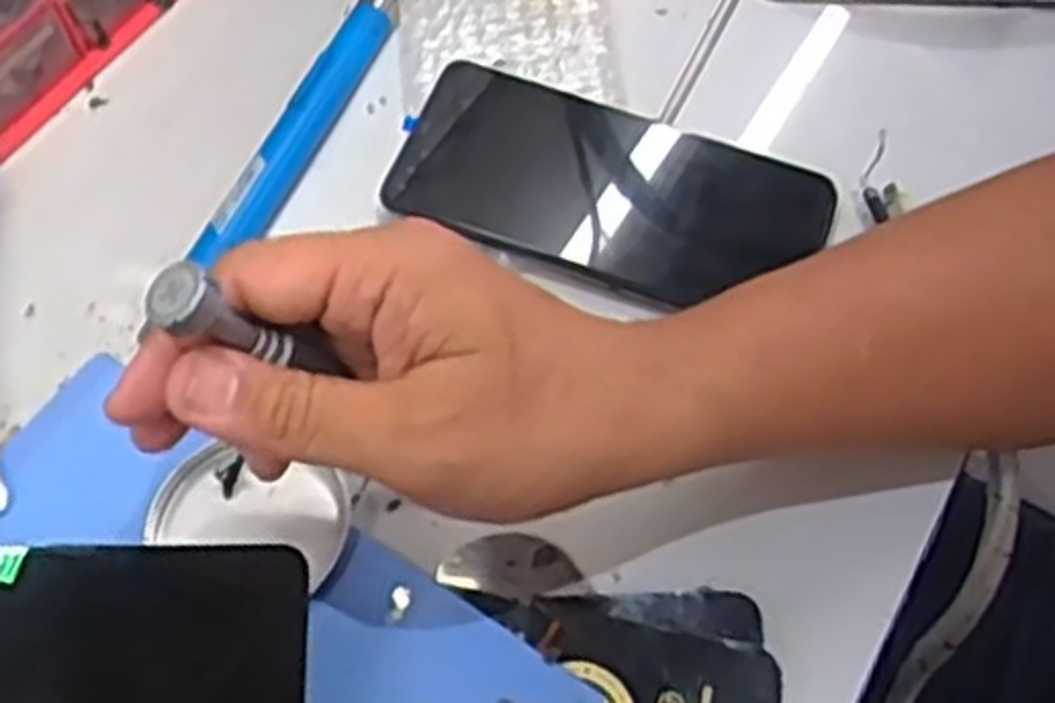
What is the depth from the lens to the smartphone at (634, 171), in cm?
46.8
